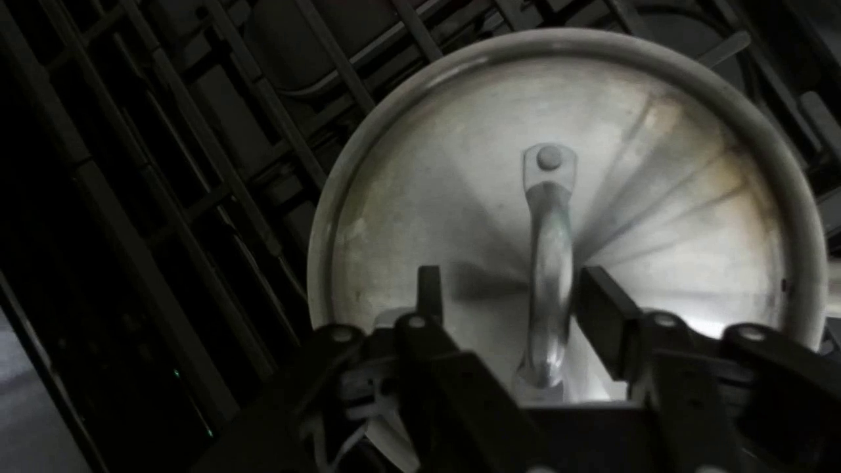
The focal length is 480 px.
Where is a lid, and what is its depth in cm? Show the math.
Pixel: (693, 214)
Opposite edges: (312, 234), (799, 172)
Apparent size = √((799 - 312)² + (234 - 172)²) = 491 px
True size ≈ 18.2 cm
Distance = focal length · true size / apparent size = 480 · 18.2 / 491 = 17.8 cm
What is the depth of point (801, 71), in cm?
30.6
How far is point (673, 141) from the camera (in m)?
0.177
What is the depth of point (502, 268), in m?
0.178
